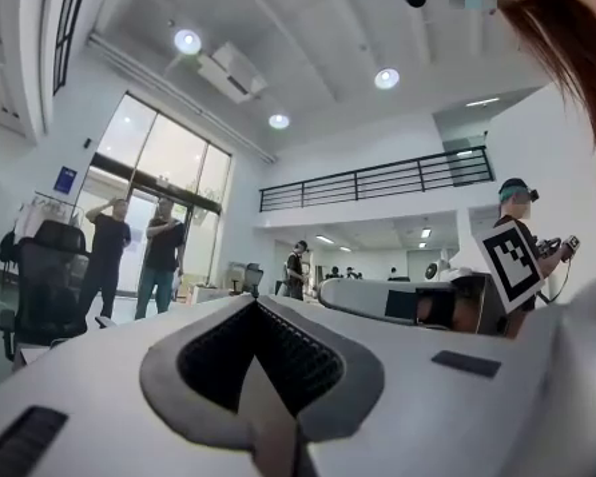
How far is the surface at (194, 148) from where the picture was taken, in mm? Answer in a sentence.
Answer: From the lens, the surface at (194, 148) is about 4689 mm away.
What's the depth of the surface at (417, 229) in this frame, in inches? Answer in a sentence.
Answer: From the lens, the surface at (417, 229) is about 219.8 in away.
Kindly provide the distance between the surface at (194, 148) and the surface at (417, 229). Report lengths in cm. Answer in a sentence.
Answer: Taking depth into account, the surface at (194, 148) and the surface at (417, 229) are 669.1 cm apart.
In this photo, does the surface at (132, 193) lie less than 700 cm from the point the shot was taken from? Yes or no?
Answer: Yes
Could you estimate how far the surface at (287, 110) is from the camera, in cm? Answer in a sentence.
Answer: The surface at (287, 110) sits 570.3 cm from the camera.
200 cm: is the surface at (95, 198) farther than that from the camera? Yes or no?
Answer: Yes
